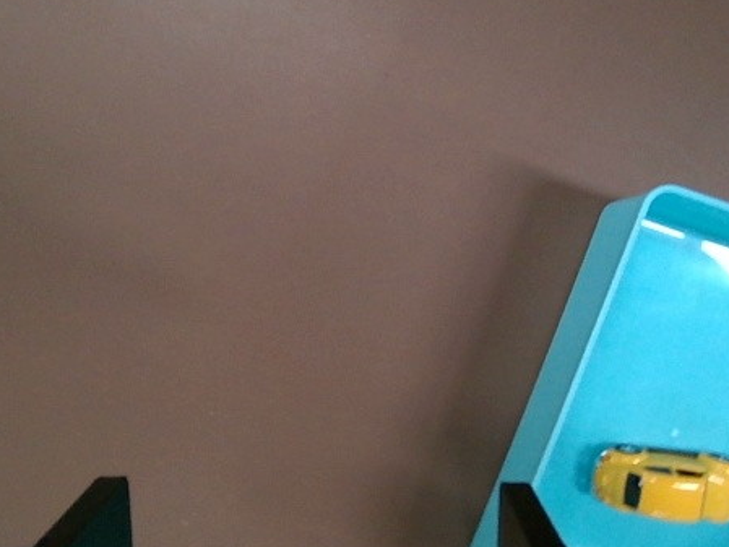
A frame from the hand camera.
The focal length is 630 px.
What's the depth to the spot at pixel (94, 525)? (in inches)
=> Approx. 5.1 in.
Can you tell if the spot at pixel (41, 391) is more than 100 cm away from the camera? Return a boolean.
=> False
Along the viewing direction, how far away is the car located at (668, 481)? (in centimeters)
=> Approx. 44.3 cm.
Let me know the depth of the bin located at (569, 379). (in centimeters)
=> Approx. 38.3 cm.
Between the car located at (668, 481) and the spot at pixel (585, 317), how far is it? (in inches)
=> Approx. 5.9 in.
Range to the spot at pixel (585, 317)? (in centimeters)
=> Approx. 39.3 cm.
